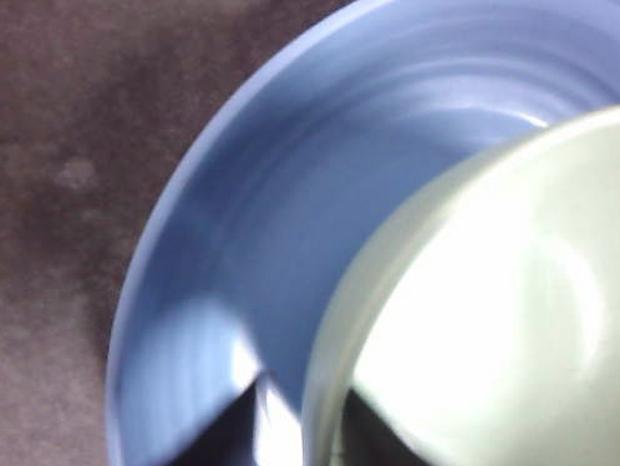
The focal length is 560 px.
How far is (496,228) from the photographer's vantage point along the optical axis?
162 millimetres

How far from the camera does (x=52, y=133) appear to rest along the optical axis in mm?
134

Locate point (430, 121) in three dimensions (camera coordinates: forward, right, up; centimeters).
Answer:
(15.8, 3.3, 3.1)

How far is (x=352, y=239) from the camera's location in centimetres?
15.7

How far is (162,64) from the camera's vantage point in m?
0.139

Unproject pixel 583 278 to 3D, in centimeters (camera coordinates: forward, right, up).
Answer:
(17.0, 8.1, -1.4)

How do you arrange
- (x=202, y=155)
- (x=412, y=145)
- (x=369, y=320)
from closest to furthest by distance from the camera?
1. (x=369, y=320)
2. (x=202, y=155)
3. (x=412, y=145)

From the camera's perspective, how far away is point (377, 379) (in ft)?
0.531

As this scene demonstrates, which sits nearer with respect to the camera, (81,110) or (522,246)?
(81,110)

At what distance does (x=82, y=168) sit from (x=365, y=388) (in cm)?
9.5

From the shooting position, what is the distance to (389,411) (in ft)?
0.542

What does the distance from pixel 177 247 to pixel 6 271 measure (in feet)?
0.136

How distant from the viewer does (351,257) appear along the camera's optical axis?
0.517ft

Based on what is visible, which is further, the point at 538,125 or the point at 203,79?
the point at 538,125

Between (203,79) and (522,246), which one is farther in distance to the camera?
(522,246)

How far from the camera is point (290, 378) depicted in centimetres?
15.8

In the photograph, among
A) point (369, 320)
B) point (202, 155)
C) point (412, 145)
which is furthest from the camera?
point (412, 145)

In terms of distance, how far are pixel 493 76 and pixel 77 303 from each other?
0.412 ft

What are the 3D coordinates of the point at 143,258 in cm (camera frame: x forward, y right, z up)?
(13.1, -3.9, -0.6)

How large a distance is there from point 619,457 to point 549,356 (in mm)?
35

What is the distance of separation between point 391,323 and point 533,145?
0.205 feet

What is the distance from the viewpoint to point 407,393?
0.550ft

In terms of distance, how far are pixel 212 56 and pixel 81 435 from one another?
0.339 feet
